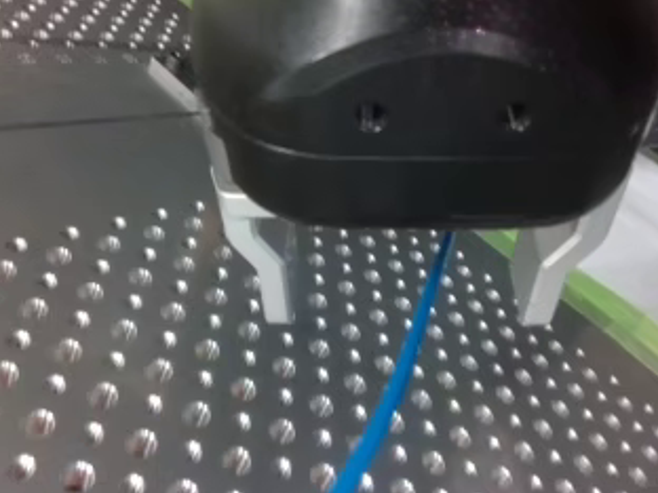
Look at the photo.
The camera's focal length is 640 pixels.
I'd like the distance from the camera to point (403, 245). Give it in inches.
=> Point (403, 245) sits about 13.2 in away.
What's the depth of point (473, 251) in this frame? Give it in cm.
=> It's about 35.8 cm away.
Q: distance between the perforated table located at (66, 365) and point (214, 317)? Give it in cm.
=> 5.6 cm
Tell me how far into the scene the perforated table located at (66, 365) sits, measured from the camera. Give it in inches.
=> 7.9 in or so.
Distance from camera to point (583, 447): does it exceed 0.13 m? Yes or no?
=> yes
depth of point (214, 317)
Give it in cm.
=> The camera is 24.1 cm from point (214, 317).
